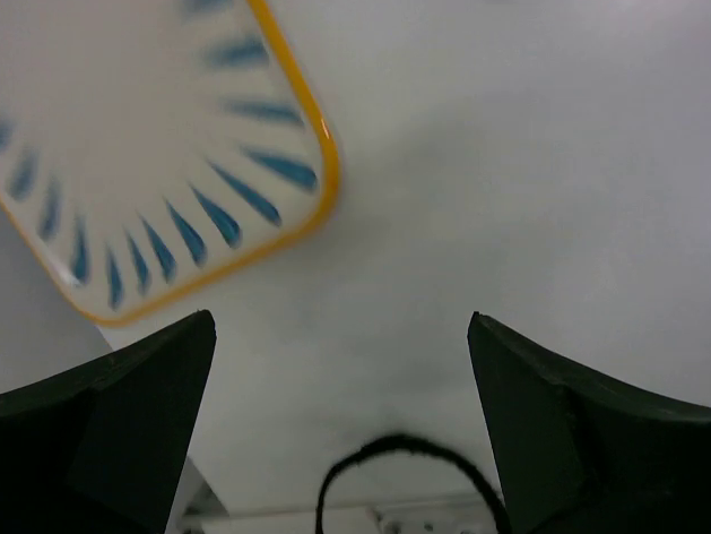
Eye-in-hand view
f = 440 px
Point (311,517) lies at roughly 14.4 inches from the camera.
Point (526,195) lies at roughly 8.4 inches from the camera.
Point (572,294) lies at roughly 8.8 inches from the camera.
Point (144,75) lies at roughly 10.3 inches from the camera.
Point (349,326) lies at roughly 11.0 inches from the camera.
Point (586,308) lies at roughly 8.7 inches from the camera.
